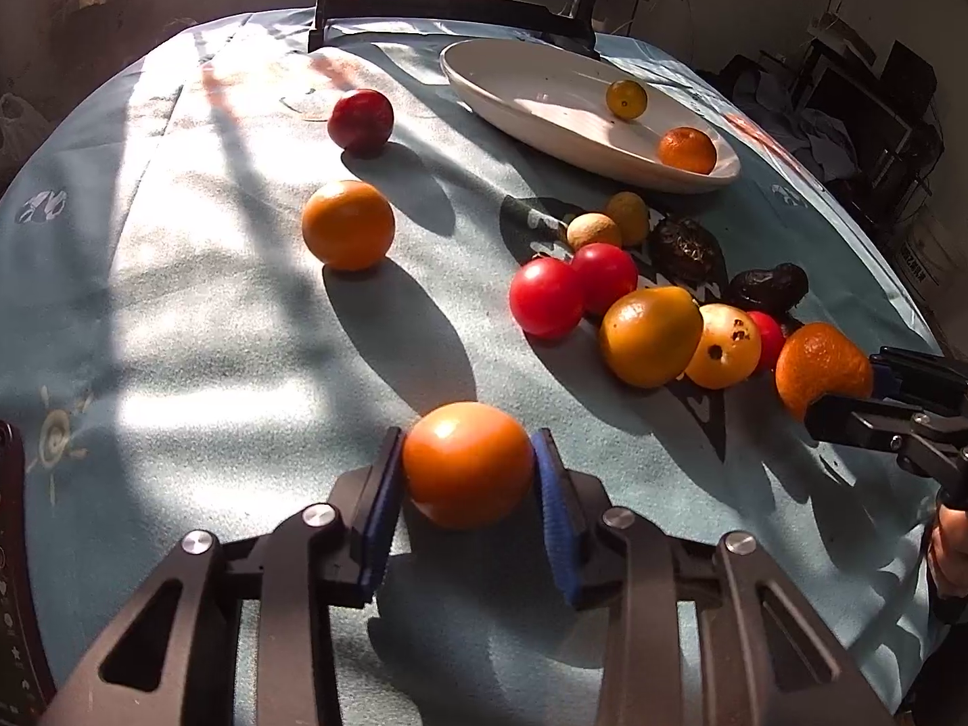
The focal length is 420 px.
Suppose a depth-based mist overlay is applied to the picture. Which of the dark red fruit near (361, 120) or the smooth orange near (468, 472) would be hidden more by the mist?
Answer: the dark red fruit
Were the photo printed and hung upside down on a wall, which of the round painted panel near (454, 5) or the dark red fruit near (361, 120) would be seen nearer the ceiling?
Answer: the dark red fruit
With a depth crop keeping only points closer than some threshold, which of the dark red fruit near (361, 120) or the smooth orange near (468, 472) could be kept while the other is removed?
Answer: the smooth orange
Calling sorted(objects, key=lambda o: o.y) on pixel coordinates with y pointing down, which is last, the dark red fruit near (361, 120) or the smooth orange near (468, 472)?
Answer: the smooth orange
